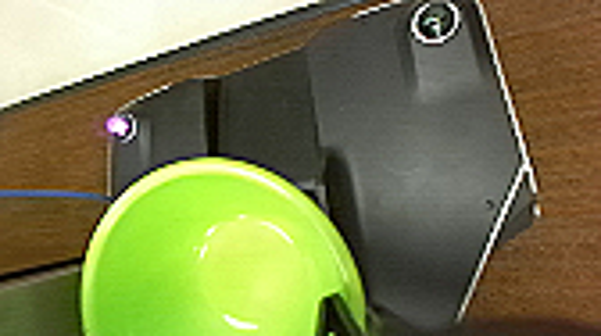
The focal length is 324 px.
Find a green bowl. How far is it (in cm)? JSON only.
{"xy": [220, 255], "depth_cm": 17.6}
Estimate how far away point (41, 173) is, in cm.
96.9
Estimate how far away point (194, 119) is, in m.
0.543
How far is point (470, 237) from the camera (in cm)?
35.0
